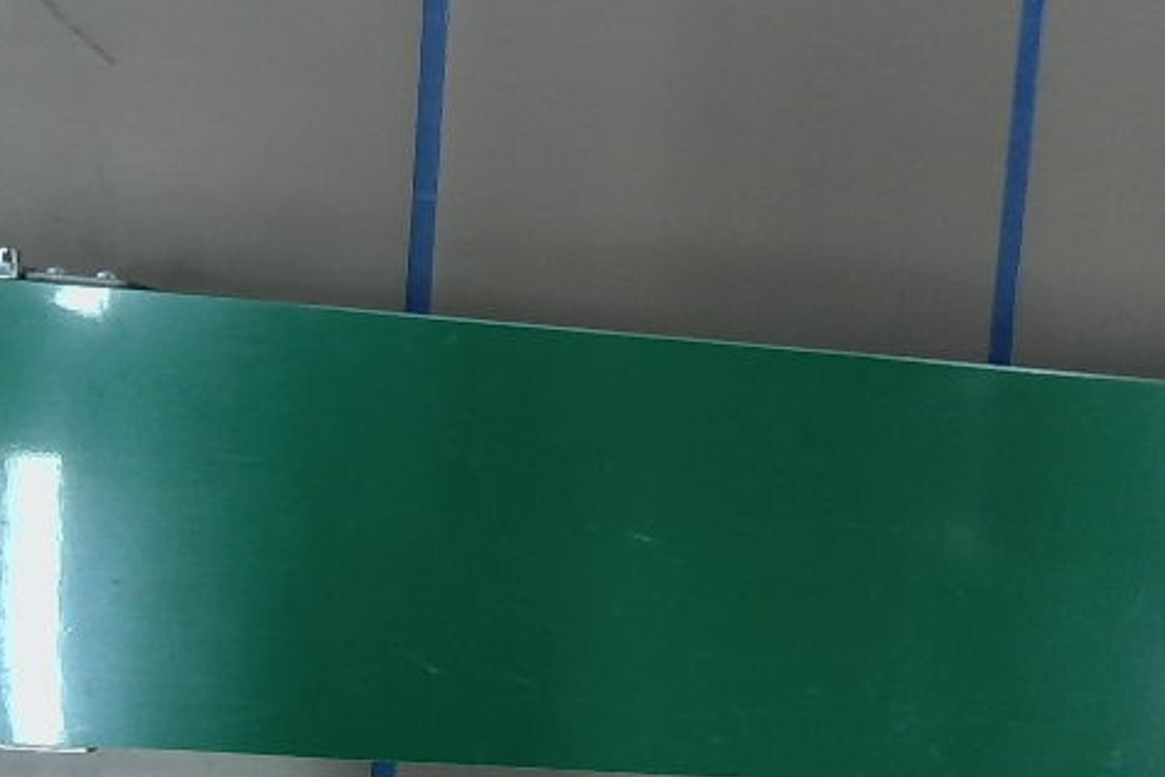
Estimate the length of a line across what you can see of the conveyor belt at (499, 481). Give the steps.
Physical span ≈ 14.6 cm
Edge pixels: (478, 762), (511, 326)
Span in the image = sqrt((511 - 478)^2 + (762 - 326)^2) = 437 px
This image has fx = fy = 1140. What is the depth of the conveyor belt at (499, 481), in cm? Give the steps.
Depth = focal length * physical span / span in the image = 1140 * 14.6 / 437 = 38.1 cm
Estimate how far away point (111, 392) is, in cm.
36.6
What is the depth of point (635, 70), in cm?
44.7
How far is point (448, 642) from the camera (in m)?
0.38
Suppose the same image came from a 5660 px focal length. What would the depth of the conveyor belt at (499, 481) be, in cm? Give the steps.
Depth = focal length * physical span / span in the image = 5660 * 14.6 / 437 = 189.1 cm
